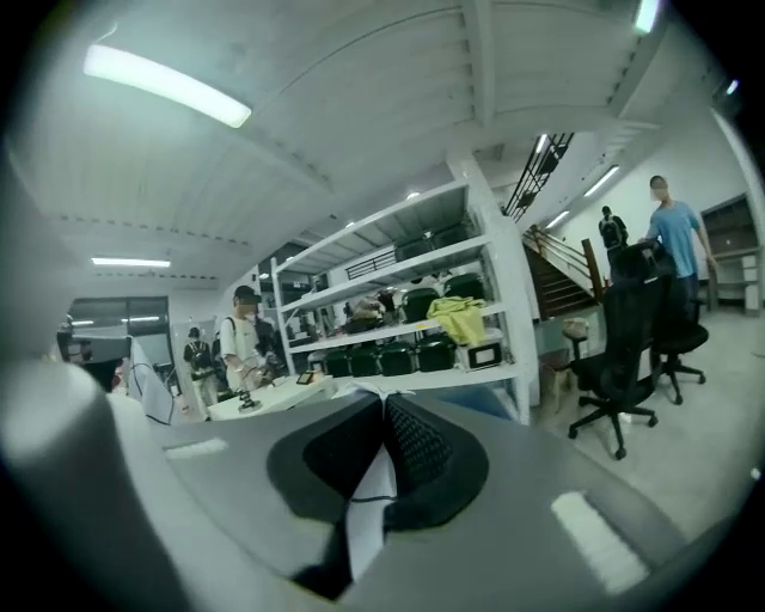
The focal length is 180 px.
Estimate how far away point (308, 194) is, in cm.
198.1
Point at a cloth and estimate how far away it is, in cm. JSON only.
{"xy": [458, 316], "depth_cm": 100.6}
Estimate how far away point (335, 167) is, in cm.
169.8
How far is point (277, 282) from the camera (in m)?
1.67
